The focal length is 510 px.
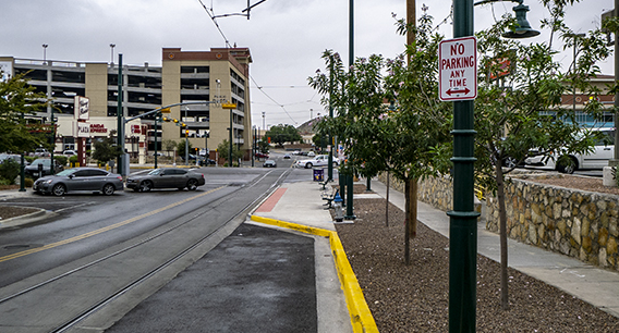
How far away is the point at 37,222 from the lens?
15842 mm

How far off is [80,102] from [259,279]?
86.6 ft

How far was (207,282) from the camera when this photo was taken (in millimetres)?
8107

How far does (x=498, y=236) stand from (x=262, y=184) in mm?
25032

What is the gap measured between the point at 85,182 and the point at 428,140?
2250cm

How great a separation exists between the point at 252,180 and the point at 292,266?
3171 cm

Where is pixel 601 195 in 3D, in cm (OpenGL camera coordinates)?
(476, -47, -847)

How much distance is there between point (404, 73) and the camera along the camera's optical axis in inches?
253

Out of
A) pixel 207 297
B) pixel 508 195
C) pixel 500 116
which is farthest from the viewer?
pixel 508 195

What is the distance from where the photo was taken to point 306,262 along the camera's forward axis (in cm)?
969

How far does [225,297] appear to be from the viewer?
7.20 m

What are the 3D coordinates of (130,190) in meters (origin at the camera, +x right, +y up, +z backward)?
(-10.24, -1.40, -29.06)

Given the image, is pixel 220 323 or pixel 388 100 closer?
pixel 220 323

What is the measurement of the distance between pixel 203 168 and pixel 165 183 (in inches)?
1257

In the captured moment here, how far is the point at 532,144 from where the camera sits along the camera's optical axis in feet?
18.4

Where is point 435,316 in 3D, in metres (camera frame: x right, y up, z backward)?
(1.38, -1.64, -5.65)

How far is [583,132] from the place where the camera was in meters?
5.77

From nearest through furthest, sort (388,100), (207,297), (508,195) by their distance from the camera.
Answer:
(207,297)
(388,100)
(508,195)

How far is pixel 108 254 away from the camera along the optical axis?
10449 mm

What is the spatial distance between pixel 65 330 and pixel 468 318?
448 cm

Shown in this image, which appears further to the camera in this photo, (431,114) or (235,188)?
(235,188)

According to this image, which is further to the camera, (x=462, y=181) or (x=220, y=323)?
(x=220, y=323)

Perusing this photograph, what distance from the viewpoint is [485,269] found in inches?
315
